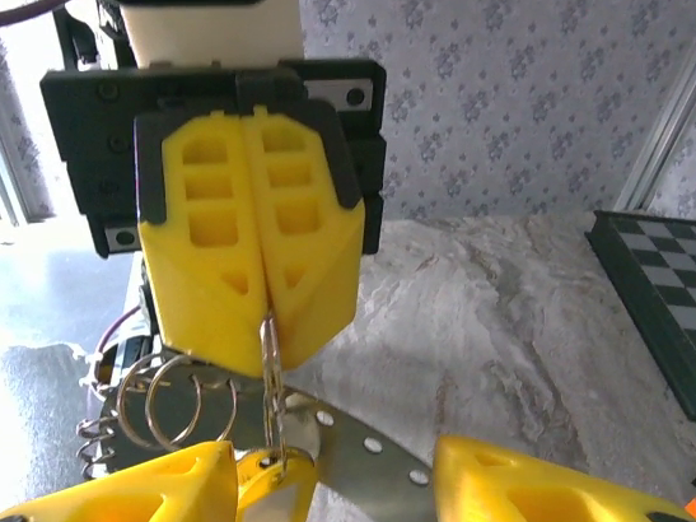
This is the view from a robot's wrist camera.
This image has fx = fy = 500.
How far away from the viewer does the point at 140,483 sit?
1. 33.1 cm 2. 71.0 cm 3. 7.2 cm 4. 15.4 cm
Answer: 3
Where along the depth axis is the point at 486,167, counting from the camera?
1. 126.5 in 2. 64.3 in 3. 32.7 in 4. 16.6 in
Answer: 3
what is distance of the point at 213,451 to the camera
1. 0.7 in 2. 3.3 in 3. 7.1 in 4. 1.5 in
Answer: 2
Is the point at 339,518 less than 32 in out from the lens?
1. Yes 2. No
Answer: 1
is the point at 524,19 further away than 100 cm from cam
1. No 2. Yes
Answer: 1
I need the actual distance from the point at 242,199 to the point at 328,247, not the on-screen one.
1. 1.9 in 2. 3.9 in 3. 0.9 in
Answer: 3
